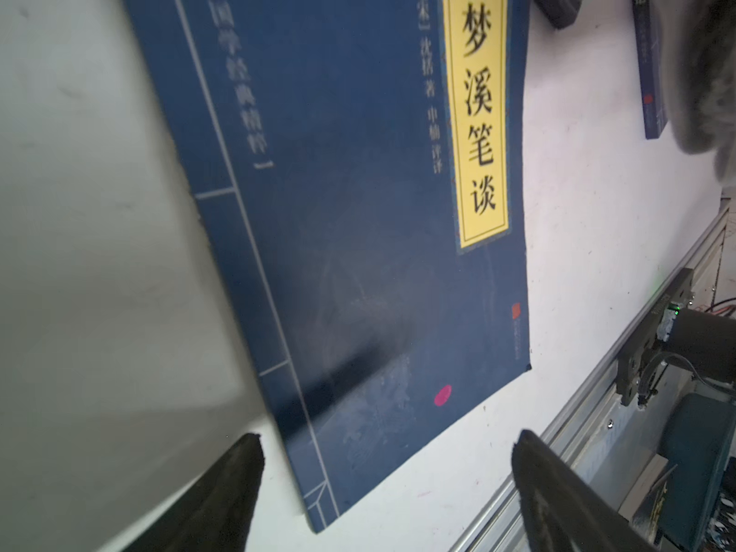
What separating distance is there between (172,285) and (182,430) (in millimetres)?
42

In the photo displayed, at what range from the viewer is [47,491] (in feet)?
0.274

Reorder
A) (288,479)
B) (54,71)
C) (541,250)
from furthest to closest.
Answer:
(541,250)
(288,479)
(54,71)

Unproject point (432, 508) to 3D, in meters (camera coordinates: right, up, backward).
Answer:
(0.037, -0.124, -0.175)

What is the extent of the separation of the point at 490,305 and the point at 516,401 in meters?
0.085

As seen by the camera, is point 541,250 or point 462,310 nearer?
point 462,310

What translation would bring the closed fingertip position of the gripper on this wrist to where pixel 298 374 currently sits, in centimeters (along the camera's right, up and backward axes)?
(-3.2, 1.6, -1.9)

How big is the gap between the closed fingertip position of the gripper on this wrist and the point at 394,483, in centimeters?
7.5

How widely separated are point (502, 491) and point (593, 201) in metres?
0.204

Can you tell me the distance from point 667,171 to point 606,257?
0.435 feet

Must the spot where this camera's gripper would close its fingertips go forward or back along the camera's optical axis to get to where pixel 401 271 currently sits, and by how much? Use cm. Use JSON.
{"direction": "forward", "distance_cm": 2.7}

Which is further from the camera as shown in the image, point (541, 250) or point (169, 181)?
point (541, 250)

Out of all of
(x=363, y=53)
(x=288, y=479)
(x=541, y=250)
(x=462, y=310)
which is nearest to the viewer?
(x=363, y=53)

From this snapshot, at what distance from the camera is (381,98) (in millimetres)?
102

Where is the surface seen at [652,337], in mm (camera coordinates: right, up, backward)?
(319, -65, -321)

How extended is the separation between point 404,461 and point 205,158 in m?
0.147

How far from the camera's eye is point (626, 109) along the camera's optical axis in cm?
20.5

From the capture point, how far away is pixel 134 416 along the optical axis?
3.56 inches

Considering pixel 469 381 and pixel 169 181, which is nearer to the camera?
pixel 169 181

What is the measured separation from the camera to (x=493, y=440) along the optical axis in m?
0.195

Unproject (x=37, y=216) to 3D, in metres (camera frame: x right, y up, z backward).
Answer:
(-0.072, 0.012, -0.073)

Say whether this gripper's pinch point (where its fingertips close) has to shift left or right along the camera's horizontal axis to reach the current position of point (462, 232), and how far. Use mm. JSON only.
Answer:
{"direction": "right", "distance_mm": 35}

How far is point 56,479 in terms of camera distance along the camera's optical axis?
0.084m

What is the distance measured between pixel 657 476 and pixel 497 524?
43.0 centimetres

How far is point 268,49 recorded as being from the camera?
85mm

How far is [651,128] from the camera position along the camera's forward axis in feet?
0.744

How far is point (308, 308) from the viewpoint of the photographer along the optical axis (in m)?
0.110
